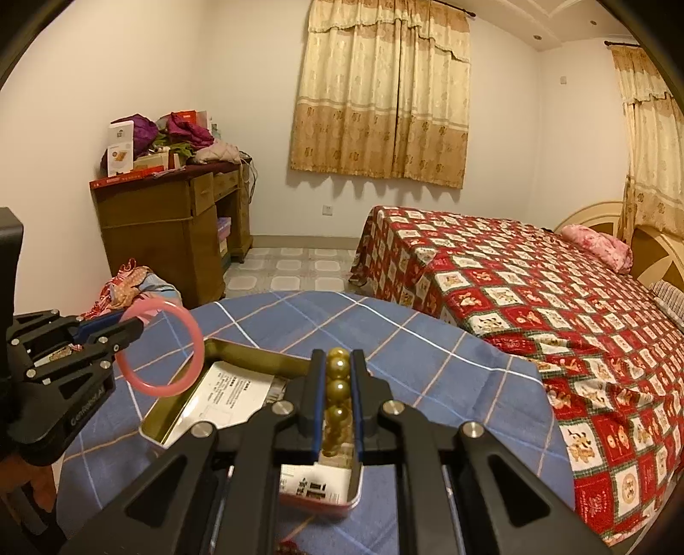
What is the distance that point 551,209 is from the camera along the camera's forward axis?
5.983 ft

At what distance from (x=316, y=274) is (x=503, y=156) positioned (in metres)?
2.164

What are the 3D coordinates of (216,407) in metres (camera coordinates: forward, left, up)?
(0.251, 0.132, -0.130)

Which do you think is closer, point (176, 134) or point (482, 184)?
point (176, 134)

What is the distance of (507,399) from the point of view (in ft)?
0.832

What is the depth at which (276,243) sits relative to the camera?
2.300 m

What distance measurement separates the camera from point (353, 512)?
0.549ft

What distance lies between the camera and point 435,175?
2001mm

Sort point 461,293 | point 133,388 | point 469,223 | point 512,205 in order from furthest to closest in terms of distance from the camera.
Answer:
point 512,205
point 469,223
point 461,293
point 133,388

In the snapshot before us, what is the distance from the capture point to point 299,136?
179.5 cm

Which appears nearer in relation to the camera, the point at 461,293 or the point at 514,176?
the point at 461,293

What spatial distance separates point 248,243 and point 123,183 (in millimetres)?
1320

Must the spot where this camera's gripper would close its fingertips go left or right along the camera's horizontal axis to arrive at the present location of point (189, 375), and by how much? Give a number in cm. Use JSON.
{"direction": "left", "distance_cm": 11.6}

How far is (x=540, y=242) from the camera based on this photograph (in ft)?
3.671

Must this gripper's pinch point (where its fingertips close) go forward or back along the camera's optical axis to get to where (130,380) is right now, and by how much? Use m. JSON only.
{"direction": "forward", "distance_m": 0.025}

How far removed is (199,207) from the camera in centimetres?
102.0

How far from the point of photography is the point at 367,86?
1.603 meters

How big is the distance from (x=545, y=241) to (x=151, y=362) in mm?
1787

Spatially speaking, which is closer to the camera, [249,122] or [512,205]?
[249,122]

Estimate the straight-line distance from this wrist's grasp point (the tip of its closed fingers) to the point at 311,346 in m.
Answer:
0.236

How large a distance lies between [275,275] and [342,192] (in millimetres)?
919

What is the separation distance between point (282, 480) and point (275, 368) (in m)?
0.135

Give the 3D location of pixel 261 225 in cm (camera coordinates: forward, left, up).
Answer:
(221.7, 64.0, 58.7)

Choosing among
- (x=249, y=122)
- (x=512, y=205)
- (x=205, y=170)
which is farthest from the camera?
(x=512, y=205)

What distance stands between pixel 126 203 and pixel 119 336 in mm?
1179

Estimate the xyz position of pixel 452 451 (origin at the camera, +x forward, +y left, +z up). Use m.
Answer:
(0.060, -0.035, -0.047)

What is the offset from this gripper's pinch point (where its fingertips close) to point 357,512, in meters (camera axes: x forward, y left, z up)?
(0.038, -0.019, -0.156)
